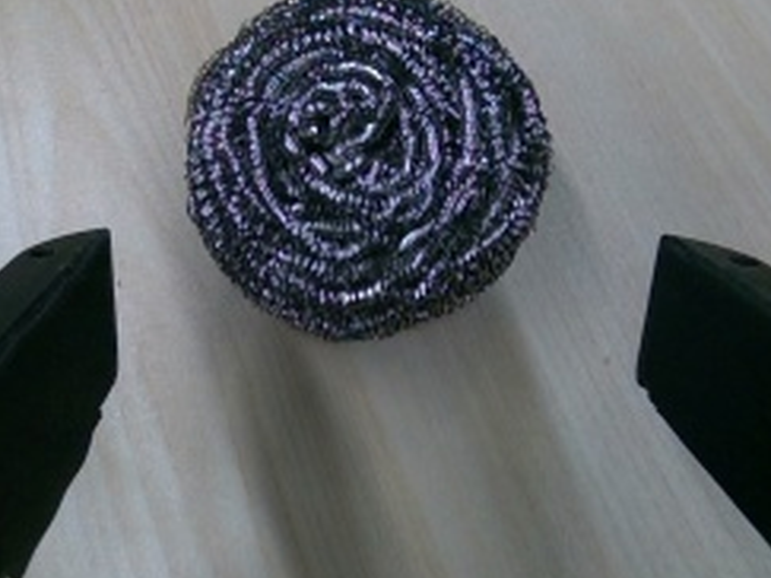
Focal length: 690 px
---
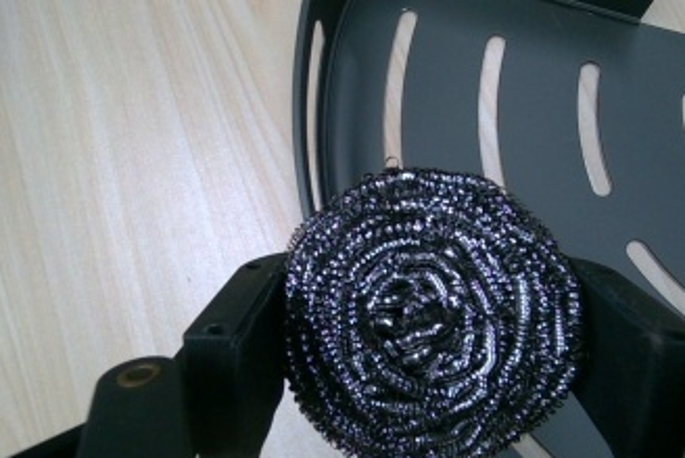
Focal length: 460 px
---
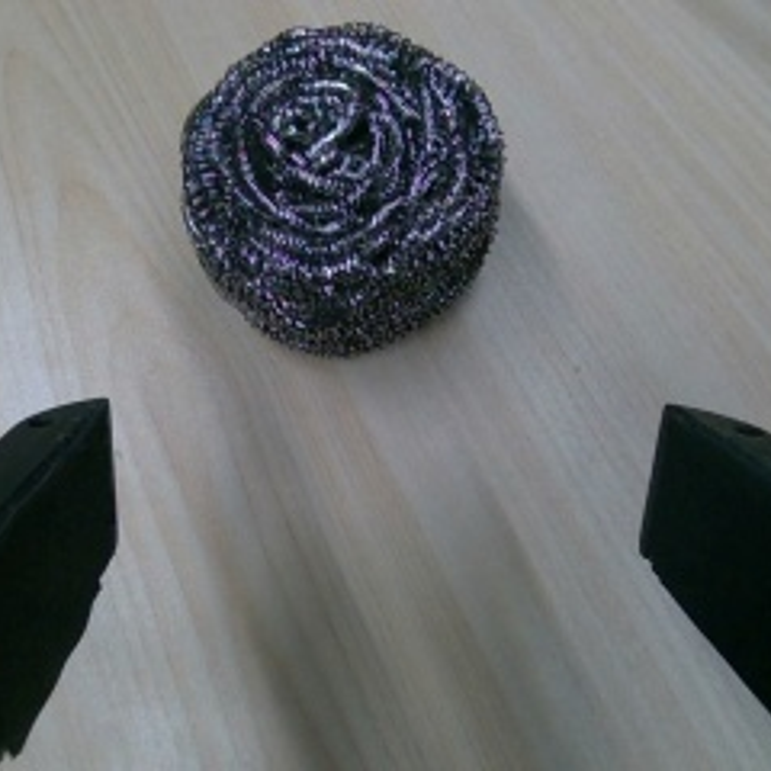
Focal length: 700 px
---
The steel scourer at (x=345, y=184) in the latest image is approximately 0.057 m in width.
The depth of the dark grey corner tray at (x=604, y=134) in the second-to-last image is 0.183 m.
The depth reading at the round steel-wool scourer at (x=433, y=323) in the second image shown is 0.068 m.
